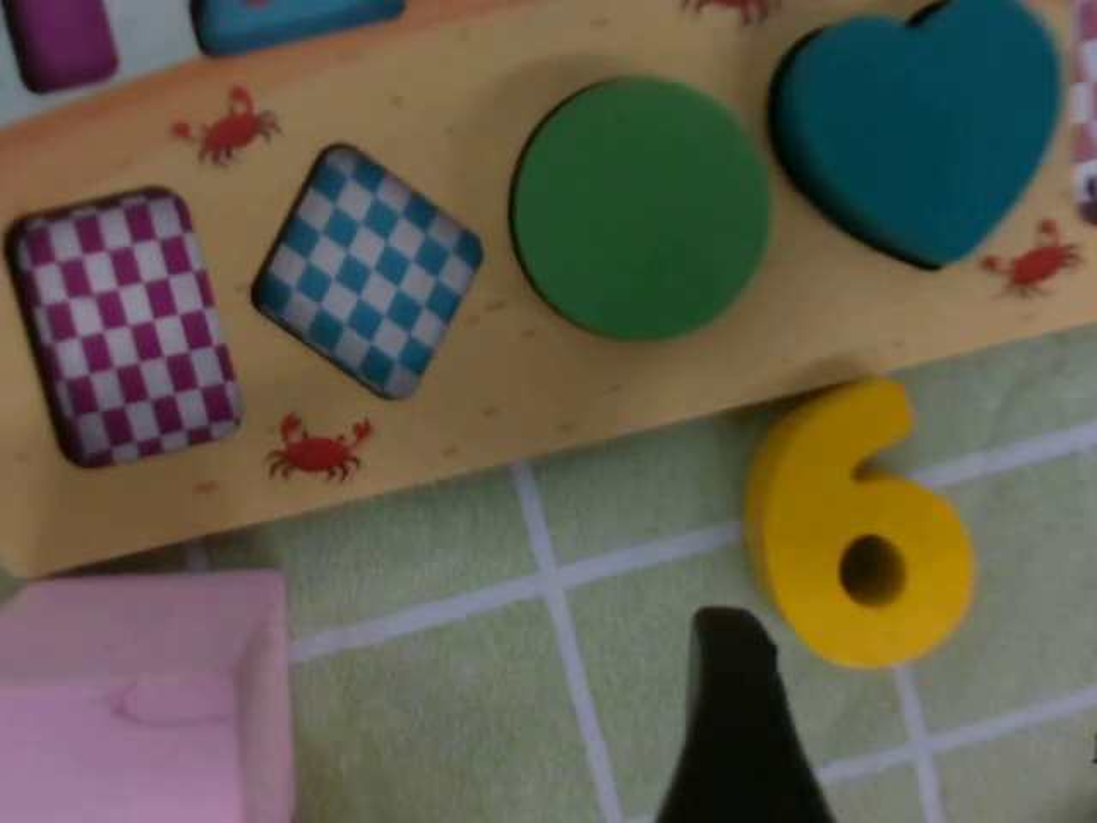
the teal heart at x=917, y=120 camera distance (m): 0.144
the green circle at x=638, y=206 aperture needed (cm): 3.5
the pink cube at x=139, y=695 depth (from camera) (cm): 12.5
